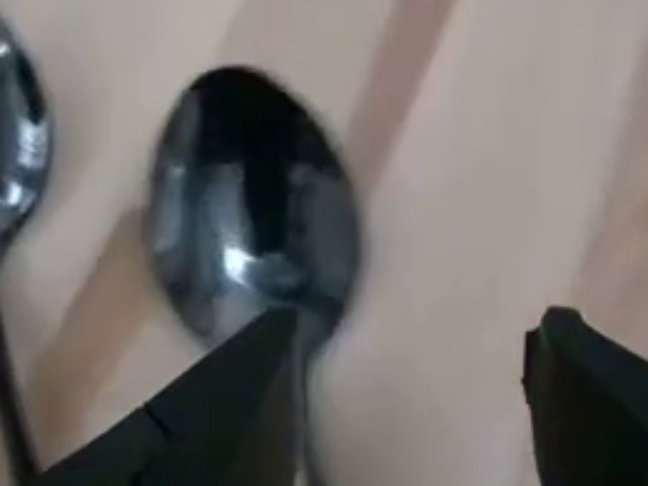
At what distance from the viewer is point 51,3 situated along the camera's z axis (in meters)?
0.186

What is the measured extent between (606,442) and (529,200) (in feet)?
0.342

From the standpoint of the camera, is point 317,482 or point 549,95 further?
point 549,95

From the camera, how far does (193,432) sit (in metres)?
0.070

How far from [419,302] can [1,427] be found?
85 millimetres

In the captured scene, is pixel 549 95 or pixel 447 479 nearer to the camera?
pixel 447 479

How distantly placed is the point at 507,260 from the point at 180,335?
0.070 metres

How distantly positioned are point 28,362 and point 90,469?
10.1cm

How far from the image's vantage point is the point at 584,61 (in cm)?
19.1

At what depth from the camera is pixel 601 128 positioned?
0.609ft

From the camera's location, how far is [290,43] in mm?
186

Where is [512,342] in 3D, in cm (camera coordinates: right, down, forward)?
(3.9, 2.0, 16.7)

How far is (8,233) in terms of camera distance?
160 mm

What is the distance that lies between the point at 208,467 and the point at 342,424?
9.6cm

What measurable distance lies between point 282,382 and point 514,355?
0.093 metres

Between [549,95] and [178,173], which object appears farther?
[549,95]

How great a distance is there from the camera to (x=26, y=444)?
0.152m

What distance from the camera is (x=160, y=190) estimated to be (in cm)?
15.8

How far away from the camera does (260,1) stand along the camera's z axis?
190 mm

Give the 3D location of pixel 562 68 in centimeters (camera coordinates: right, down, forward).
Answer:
(5.7, -4.2, 19.0)

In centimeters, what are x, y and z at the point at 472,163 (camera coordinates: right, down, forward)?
(3.3, -1.8, 18.0)

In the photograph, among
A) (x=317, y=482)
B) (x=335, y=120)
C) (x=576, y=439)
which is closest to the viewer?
(x=576, y=439)

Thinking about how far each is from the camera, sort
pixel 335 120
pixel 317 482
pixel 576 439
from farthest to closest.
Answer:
pixel 335 120 > pixel 317 482 > pixel 576 439
